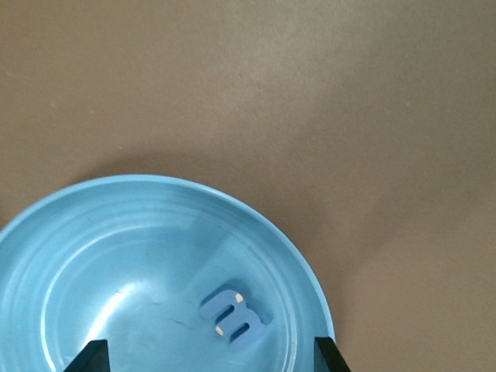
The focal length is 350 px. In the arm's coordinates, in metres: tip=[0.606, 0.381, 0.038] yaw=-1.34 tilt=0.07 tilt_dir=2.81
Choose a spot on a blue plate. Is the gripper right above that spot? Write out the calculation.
Blue plate: at (209, 308)
Spot straight below the gripper: (216, 314)
Error right in the image ≈ -0.004 m
Error up in the image ≈ 0.004 m
Image right, in the arm's axes = (cos(yaw), sin(yaw)) = (cos(-1.34), sin(-1.34)) = (0.229, -0.973)
Image up, in the arm's axes = (-sin(yaw), cos(yaw)) = (0.973, 0.229)
Move = error right × image right + error up × image up = -0.004 × (0.229, -0.973) + 0.004 × (0.973, 0.229) = (0.003, 0.005) m
Target = tip + move = (0.606, 0.381) + (0.003, 0.005) = (0.609, 0.386) m
Length of the move = √(0.003² + 0.005²) = 0.006 m
Lined up (within 0.02 m)? 0.006 < 0.02, so yes
